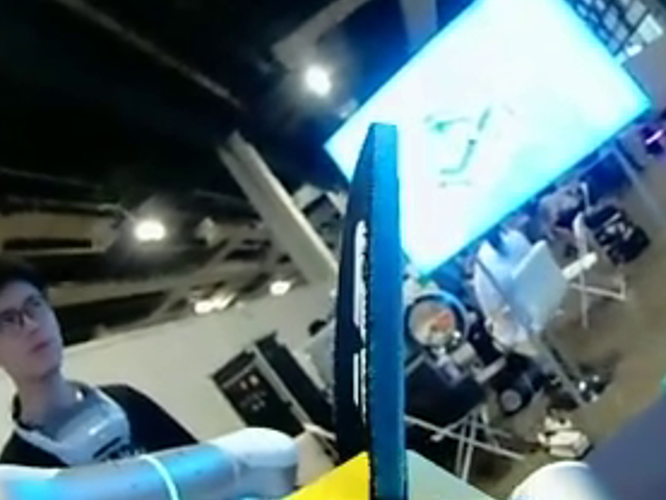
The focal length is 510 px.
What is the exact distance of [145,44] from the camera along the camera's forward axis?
4.593 meters

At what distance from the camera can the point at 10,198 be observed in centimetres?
438.7

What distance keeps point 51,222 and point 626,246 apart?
19.326 feet

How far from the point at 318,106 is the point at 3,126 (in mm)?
3976

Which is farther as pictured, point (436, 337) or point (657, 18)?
point (657, 18)

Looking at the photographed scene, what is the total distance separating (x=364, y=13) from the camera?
229.64 inches

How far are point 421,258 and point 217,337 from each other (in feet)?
14.453

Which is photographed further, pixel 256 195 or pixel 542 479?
pixel 256 195

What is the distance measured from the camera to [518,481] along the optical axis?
2387 millimetres

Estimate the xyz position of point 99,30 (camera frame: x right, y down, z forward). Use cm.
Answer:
(-224.1, -206.0, 410.3)

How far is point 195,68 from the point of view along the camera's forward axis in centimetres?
523.5

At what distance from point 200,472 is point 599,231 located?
457.3cm

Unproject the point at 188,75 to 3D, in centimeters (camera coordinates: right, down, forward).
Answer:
(-162.7, -192.1, 523.7)

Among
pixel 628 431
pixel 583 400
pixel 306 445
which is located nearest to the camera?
pixel 628 431

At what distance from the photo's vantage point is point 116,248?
19.038ft

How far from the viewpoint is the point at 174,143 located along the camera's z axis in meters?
5.785

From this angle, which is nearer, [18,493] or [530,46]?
[18,493]

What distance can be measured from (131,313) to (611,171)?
6332 mm

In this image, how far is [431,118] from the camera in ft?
5.556

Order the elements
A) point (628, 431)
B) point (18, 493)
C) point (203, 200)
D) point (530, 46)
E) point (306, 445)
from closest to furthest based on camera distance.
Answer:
point (18, 493)
point (628, 431)
point (530, 46)
point (306, 445)
point (203, 200)

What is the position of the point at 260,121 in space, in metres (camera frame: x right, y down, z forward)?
(-0.942, -1.643, 6.321)

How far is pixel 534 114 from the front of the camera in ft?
4.944

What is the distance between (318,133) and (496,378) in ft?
14.349
